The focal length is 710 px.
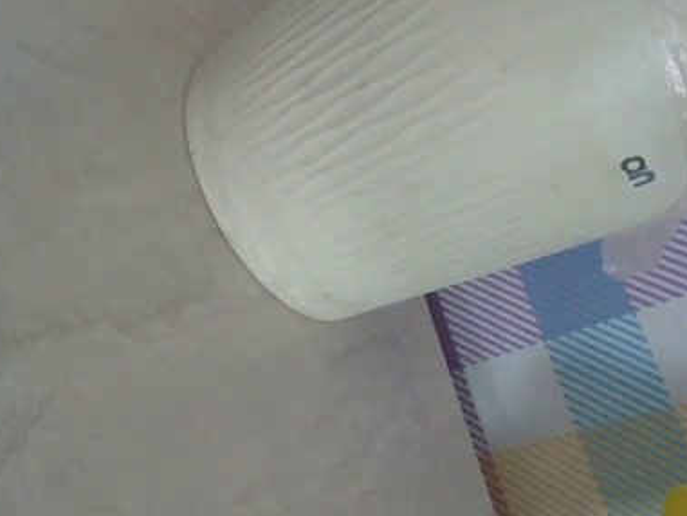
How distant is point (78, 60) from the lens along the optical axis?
1.279 feet

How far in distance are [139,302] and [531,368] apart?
0.458 m

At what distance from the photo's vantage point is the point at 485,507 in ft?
2.044

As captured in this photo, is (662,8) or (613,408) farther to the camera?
(613,408)

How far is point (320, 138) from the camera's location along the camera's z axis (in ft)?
1.304

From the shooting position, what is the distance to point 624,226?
0.404m

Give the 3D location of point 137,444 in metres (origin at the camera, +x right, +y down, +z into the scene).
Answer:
(-0.096, 0.087, 0.325)

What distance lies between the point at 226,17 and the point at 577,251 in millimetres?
391

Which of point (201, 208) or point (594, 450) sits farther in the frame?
point (594, 450)

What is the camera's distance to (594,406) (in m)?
0.675

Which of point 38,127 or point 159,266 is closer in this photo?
point 38,127

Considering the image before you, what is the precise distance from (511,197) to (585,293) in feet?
1.137

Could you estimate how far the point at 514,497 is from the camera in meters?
0.703

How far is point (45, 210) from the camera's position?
33.0 centimetres

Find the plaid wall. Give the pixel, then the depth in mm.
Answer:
[668,401], 645 mm

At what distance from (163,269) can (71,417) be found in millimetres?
109

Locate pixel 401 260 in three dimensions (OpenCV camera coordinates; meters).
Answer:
(0.034, 0.002, 0.428)

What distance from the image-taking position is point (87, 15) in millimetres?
412
